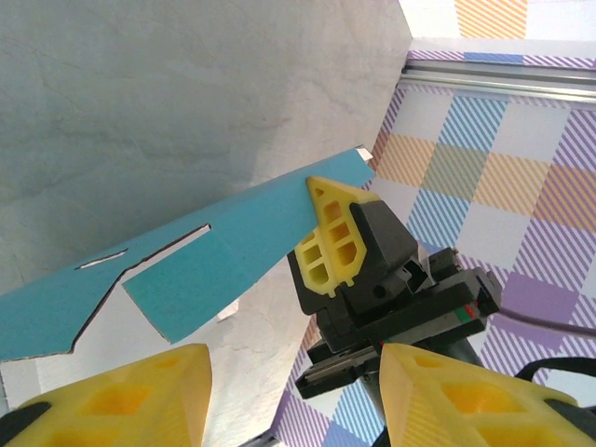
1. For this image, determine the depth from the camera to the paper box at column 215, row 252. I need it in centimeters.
12.5 centimeters, roughly.
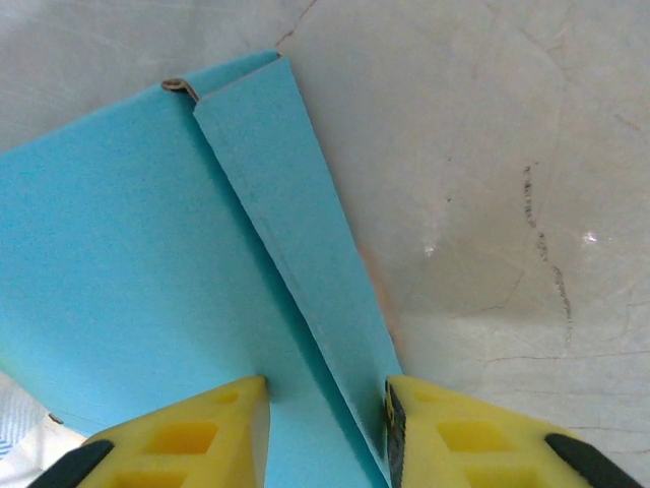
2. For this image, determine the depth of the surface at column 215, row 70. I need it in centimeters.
6.9 centimeters, roughly.
